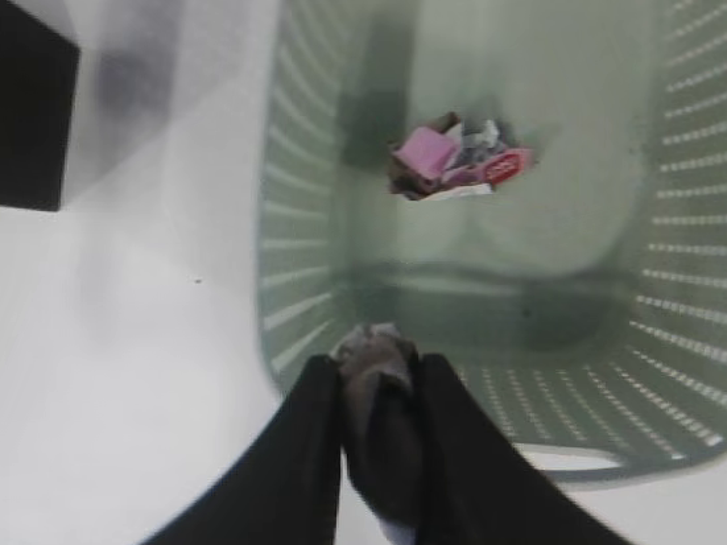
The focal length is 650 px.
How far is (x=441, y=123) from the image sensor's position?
24.2 centimetres

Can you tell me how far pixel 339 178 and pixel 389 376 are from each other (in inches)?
6.83

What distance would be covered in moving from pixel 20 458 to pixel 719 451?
0.263 metres

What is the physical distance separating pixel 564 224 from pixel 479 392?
0.268 feet

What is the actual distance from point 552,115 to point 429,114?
0.051 m

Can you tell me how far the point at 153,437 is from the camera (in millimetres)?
278

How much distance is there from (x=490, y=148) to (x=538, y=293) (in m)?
0.064

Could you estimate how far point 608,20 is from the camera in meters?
0.264

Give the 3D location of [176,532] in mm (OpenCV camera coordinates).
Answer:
(-19, 27, 70)

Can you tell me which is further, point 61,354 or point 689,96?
point 61,354

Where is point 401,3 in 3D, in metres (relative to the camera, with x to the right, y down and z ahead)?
(0.016, -0.113, 0.268)

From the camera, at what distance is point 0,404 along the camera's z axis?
0.923 ft

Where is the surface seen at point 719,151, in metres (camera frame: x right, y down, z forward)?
(0.124, -0.042, 0.223)

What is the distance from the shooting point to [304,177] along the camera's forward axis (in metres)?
0.237

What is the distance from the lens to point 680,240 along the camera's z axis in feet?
0.784

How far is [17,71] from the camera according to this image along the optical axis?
0.237 m

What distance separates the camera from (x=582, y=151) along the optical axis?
26.6 centimetres

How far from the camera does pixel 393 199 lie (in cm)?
27.0

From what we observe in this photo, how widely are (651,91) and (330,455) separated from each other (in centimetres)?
22.7

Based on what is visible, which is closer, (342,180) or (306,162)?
(306,162)
